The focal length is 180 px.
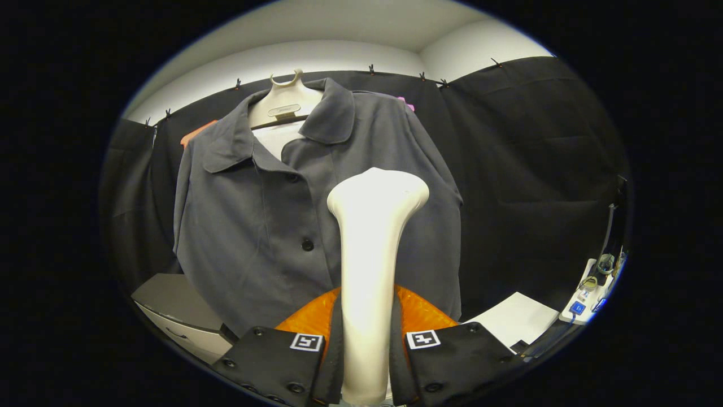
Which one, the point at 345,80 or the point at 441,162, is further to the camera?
the point at 345,80

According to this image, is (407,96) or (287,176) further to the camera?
(407,96)

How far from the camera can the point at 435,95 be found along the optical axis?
3.034 feet

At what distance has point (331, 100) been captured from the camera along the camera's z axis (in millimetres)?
214

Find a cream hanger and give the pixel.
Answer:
(286, 102)

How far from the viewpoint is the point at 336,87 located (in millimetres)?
218

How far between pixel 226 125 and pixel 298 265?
0.865 ft

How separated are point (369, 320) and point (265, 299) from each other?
194 mm

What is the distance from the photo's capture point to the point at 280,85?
0.730 feet

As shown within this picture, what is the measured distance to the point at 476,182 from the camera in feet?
3.132

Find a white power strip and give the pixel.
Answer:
(586, 298)

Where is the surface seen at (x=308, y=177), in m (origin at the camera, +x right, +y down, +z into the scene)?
(-0.072, -0.048, 0.222)

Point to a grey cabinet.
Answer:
(175, 308)

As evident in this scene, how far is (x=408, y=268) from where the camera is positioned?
0.814 ft

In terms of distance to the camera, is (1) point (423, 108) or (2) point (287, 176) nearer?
(2) point (287, 176)

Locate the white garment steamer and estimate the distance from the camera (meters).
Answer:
(373, 249), 0.120 meters

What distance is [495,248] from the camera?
0.902 metres

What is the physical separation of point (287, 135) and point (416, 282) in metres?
0.303

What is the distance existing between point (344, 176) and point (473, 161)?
1.024 metres

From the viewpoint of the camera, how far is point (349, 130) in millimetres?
232

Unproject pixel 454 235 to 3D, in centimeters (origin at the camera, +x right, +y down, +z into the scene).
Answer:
(12.3, 3.9, 23.4)

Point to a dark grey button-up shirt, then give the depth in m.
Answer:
(260,215), 0.209 m
